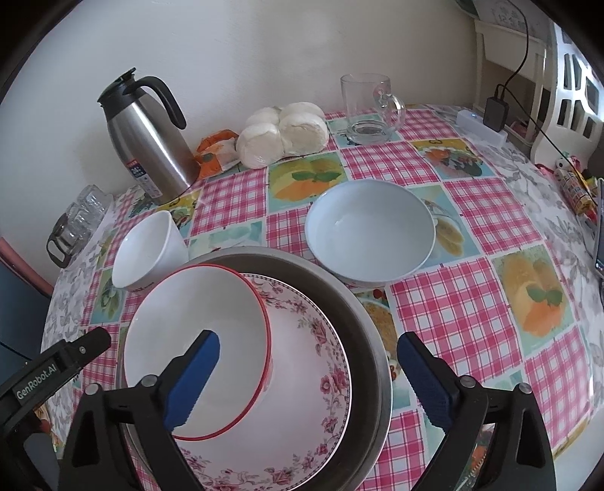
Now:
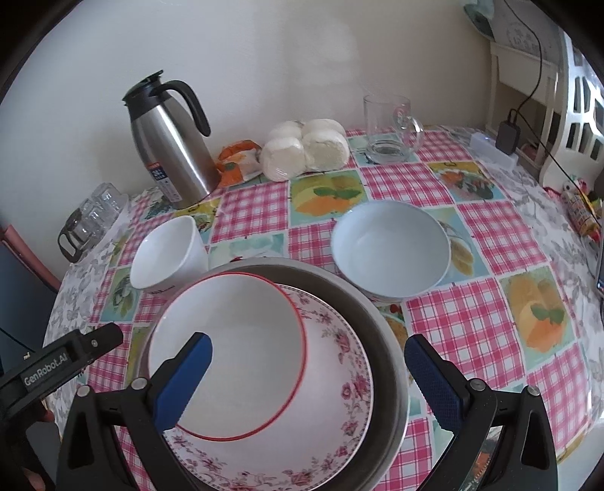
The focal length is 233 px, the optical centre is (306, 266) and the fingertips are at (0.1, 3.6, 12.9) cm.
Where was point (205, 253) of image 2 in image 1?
[184, 247]
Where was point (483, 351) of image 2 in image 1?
[476, 336]
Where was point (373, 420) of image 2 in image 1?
[353, 416]
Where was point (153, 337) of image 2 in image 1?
[126, 338]
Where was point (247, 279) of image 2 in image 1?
[213, 271]
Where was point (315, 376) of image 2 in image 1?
[292, 369]
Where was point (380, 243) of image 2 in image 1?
[359, 225]
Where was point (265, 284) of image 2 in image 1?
[230, 275]
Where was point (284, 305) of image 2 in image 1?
[248, 295]
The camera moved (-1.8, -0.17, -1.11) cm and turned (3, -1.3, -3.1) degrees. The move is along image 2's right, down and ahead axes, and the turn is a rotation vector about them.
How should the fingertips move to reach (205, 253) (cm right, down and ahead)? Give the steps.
Same point in image 1: (184, 247)
Lens distortion: too large to triangulate
Depth: about 28.7 cm
Right of the camera: about -13.3 cm
Down from the camera: about -1.7 cm
Offset = (right, down, depth) - fingertips = (-13.3, -1.7, 28.7) - (0.1, 3.6, 12.9) = (-13.4, -5.3, 15.8) cm
Between the fingers? no
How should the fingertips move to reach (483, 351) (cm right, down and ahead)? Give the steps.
Same point in image 1: (476, 336)
Lens distortion: too large to triangulate
Depth: about 17.1 cm
Right of the camera: about 17.7 cm
Down from the camera: about 8.4 cm
Offset = (right, down, depth) - fingertips = (17.7, 8.4, 17.1) - (0.1, 3.6, 12.9) = (17.6, 4.8, 4.2) cm
Between the fingers? no
